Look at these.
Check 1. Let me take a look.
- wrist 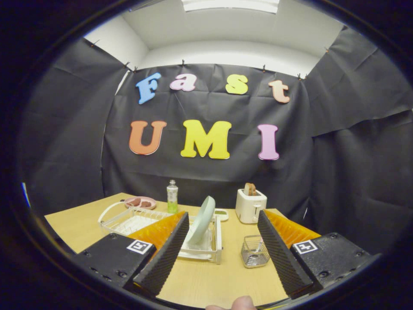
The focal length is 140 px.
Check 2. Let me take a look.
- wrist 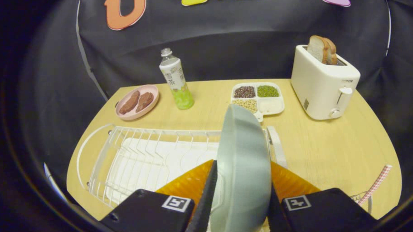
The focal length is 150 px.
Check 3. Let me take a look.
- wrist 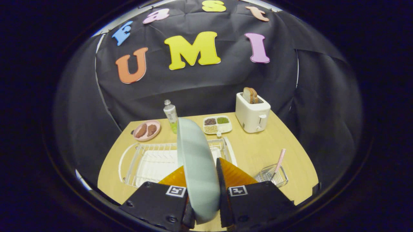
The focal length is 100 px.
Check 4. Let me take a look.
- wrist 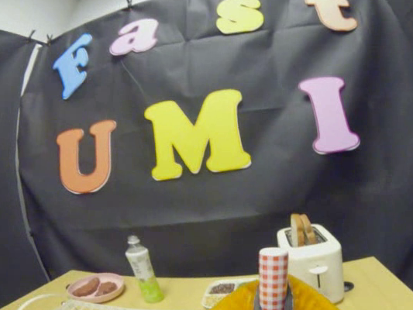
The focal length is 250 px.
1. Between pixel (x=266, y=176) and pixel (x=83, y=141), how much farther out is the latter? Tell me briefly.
About 19.4 centimetres.
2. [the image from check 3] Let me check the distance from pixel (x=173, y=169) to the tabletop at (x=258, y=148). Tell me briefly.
Approximately 39.6 centimetres.
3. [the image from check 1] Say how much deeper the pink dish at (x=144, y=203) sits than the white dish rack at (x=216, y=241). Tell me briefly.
Estimated 45.6 centimetres.
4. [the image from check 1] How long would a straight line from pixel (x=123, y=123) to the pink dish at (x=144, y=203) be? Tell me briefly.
approx 81.7 centimetres
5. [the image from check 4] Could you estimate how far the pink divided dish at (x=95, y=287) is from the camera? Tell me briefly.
It's roughly 68.2 centimetres from the lens.
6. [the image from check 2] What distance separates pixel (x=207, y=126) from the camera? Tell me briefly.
40.8 centimetres.
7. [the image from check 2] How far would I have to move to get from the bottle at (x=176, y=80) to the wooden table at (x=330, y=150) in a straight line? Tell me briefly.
Around 47.4 centimetres.
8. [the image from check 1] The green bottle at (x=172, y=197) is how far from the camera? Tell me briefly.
It's about 72.1 centimetres away.
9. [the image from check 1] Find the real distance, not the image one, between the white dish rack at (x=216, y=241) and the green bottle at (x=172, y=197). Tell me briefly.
45.3 centimetres or so.
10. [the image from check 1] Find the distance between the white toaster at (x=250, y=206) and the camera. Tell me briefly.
Roughly 58.5 centimetres from the viewpoint.
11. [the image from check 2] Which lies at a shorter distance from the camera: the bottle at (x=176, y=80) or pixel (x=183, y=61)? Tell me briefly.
It's the bottle at (x=176, y=80).
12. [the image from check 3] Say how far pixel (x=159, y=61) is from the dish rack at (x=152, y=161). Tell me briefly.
Looks like 73.3 centimetres.
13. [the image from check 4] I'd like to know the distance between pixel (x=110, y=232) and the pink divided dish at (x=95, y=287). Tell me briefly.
Best guess: 28.3 centimetres.
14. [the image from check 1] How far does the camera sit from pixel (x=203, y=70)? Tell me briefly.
That's 105.4 centimetres.
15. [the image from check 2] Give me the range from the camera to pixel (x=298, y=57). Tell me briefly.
It's about 34.0 centimetres away.
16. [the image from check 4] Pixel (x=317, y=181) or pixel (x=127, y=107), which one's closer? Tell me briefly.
Pixel (x=317, y=181) sits closer.
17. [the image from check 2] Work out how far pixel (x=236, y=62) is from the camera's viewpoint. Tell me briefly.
Somewhere near 60.2 centimetres.
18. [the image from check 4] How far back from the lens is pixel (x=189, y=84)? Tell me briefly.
The camera is 89.6 centimetres from pixel (x=189, y=84).
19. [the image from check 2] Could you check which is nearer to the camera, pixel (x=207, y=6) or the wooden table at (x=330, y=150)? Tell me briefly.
The wooden table at (x=330, y=150) is in front.
